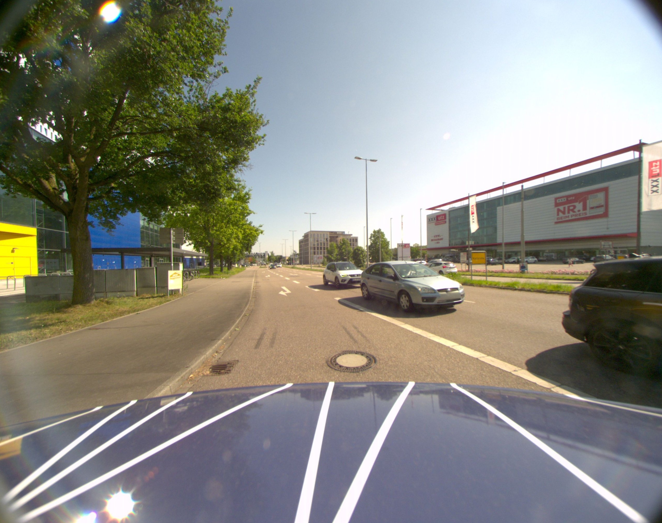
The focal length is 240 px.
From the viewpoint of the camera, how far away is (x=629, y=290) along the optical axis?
125 inches

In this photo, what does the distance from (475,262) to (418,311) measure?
26.9 feet

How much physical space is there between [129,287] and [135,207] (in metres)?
4.76

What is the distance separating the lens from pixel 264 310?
8.91 meters

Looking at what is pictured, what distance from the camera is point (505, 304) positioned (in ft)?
26.1

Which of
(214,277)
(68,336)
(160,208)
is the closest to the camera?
(68,336)

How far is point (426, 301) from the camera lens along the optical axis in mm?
6224

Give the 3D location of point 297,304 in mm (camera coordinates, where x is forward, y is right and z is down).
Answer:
(9790, -1385, 1771)

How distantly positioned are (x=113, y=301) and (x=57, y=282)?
2.38 meters

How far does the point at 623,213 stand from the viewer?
195 ft

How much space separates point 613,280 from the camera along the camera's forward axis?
3.16 metres

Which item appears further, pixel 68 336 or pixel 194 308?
pixel 194 308

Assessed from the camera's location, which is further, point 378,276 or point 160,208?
point 160,208

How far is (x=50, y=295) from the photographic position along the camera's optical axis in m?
10.6

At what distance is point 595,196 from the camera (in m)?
64.1

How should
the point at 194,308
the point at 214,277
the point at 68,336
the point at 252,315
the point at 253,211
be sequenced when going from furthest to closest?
the point at 253,211, the point at 214,277, the point at 194,308, the point at 252,315, the point at 68,336

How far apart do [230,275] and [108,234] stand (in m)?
21.4

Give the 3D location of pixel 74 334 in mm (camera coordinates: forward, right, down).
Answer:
(5514, -5960, 1685)

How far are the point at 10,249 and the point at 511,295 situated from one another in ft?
128

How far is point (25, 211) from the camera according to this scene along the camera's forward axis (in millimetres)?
33526

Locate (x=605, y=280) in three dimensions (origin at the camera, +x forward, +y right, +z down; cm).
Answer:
(323, 378, 26)

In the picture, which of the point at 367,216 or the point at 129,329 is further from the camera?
the point at 367,216

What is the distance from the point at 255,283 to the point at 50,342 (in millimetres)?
16495
